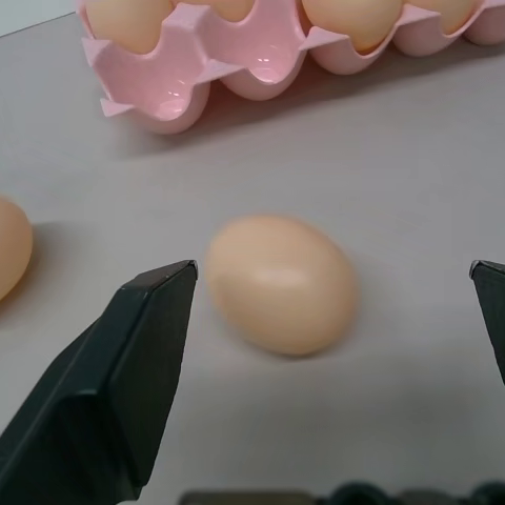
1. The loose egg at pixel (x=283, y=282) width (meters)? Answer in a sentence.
The real width of the loose egg at pixel (x=283, y=282) is roughly 0.049 m.
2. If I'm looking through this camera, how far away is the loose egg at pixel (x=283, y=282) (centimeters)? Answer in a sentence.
The distance between the lens and the loose egg at pixel (x=283, y=282) is 11.7 cm.
